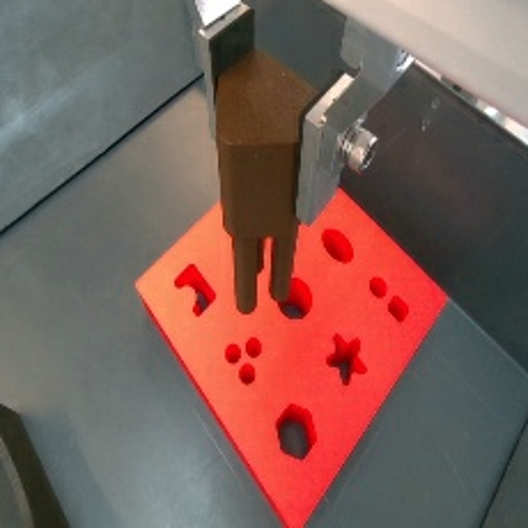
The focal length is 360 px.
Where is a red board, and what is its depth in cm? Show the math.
Position in the image: (363, 306)
Edges: (211, 410), (390, 238)
Span in pixels = sqrt((390 - 211)**2 + (410 - 238)**2) = 248 px
Real span ~ 23.0 cm
Distance from the camera = focal length * real span / span in pixels = 360 * 23.0 / 248 = 33.4 cm
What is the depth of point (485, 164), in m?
0.343
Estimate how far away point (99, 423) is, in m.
0.359
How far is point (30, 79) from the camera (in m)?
0.452
